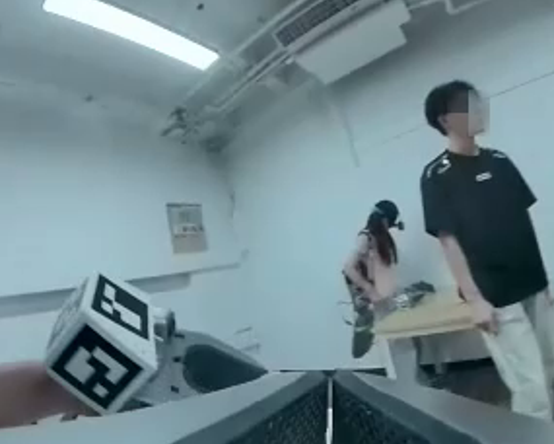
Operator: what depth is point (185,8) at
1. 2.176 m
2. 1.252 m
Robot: 1. 2.176 m
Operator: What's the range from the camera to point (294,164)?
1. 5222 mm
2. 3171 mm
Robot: 2. 3171 mm
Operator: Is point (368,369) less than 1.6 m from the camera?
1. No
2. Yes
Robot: 1. No
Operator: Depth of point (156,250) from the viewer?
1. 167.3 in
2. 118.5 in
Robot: 2. 118.5 in
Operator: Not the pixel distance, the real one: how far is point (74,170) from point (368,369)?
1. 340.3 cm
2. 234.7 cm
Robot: 1. 340.3 cm
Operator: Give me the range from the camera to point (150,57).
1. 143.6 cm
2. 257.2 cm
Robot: 2. 257.2 cm
